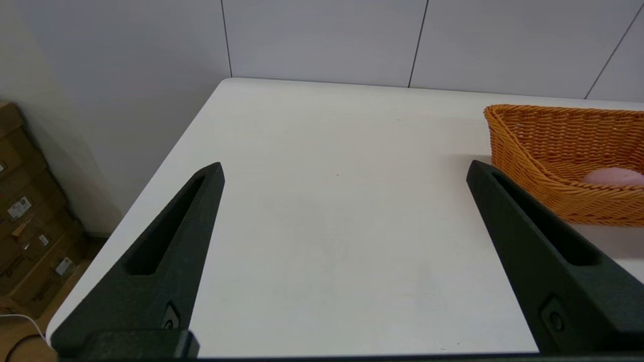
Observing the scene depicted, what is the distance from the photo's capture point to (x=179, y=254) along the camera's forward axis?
0.080 meters

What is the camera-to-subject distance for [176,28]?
0.617 m

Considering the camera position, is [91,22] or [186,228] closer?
[186,228]

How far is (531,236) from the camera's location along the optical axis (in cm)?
8.6

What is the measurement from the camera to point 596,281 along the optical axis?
0.071m

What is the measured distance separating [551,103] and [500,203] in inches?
29.01

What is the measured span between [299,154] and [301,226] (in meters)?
0.141

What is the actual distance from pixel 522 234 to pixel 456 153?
1.503ft

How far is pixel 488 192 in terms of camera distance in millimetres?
110

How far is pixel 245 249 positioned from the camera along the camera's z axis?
34.4cm

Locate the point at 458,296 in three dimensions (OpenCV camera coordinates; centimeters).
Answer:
(13.0, 11.1, 32.0)

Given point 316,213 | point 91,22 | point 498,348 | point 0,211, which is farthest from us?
point 0,211

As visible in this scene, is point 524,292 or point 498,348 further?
point 498,348

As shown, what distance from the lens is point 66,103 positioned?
0.736m

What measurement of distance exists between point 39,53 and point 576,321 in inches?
36.51

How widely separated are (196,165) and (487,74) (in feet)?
1.962

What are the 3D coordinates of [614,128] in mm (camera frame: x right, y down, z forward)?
(412, -81, 461)

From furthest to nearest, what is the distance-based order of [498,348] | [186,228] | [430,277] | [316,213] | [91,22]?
1. [91,22]
2. [316,213]
3. [430,277]
4. [498,348]
5. [186,228]

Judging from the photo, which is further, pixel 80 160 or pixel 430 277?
pixel 80 160

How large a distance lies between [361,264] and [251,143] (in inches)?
10.24

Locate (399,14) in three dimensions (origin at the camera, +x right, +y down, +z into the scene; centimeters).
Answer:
(13.3, -31.6, 59.6)

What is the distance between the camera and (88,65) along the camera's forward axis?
0.669 meters

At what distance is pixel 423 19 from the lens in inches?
23.69
